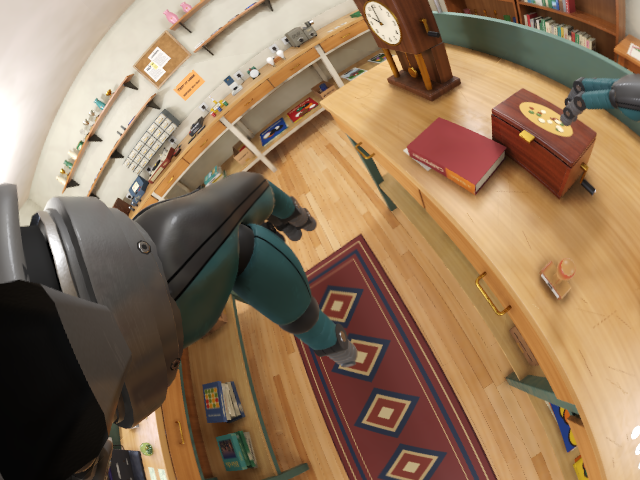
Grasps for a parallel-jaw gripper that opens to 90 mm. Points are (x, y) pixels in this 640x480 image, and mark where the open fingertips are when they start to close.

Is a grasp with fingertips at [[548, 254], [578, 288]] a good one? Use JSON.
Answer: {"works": true}

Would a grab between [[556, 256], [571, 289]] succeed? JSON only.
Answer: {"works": true}

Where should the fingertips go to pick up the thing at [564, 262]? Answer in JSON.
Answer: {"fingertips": [[552, 260], [571, 286]]}

